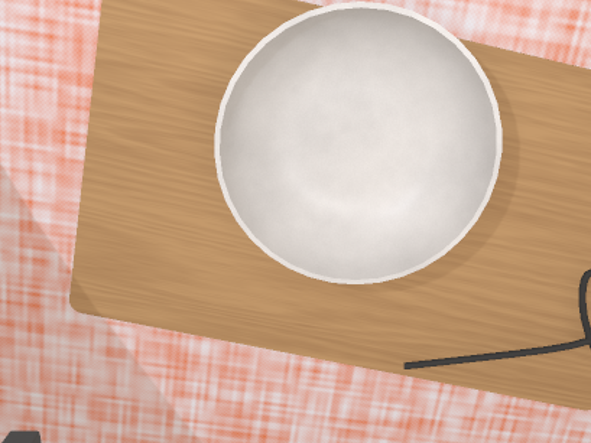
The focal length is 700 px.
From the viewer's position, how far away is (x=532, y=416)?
490 millimetres

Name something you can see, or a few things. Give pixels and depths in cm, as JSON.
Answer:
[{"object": "bowl", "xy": [357, 143], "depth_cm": 42.5}]

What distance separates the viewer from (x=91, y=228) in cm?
45.2

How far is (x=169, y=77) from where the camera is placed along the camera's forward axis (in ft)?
1.377

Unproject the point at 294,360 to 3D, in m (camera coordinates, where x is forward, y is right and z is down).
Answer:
(0.481, -0.001, 0.095)

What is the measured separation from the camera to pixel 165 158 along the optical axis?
436 millimetres

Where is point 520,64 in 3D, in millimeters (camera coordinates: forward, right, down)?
(411, 133, -93)

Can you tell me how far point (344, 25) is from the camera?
1.267 feet

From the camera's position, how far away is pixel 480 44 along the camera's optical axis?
0.408 m

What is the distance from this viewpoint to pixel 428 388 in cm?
48.5

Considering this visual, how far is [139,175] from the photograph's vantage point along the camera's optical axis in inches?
17.32

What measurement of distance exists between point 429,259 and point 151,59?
7.92 inches
